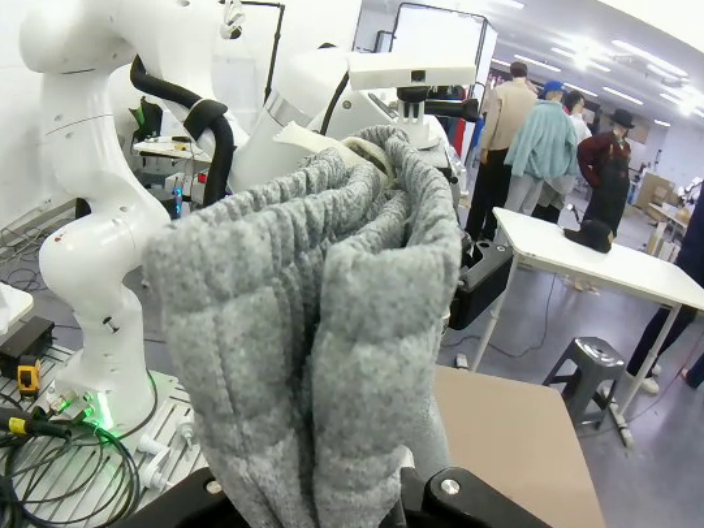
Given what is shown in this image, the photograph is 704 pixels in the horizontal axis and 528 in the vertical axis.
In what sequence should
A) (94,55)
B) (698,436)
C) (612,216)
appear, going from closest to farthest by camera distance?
1. (94,55)
2. (698,436)
3. (612,216)

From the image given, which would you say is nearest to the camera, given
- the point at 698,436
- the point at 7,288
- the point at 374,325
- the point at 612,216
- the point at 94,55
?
the point at 374,325

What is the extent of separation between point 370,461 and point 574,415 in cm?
240.2

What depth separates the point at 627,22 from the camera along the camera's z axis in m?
3.592

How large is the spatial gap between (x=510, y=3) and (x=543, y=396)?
5023mm

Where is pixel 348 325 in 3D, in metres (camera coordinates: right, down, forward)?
(-0.001, 0.008, 0.063)

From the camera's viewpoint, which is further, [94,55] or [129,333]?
[129,333]

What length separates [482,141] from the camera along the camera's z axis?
4.133 m

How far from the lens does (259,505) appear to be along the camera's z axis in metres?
0.071

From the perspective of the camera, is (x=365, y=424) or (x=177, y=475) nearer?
(x=365, y=424)

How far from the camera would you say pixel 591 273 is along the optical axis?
5.606 ft

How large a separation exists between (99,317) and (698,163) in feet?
23.604

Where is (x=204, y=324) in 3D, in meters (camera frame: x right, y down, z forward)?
(-0.020, 0.008, 0.062)

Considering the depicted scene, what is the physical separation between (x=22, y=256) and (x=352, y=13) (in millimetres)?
3245

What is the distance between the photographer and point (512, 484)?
2.096 ft

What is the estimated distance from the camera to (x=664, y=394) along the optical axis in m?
2.570

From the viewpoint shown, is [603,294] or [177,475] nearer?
[177,475]

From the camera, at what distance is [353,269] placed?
61mm

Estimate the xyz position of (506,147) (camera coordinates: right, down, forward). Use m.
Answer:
(1.377, -1.040, 3.959)

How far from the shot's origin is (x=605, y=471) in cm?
186.7

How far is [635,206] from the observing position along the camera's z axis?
5.807 meters

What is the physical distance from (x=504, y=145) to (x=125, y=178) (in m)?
3.814

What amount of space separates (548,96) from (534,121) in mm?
303
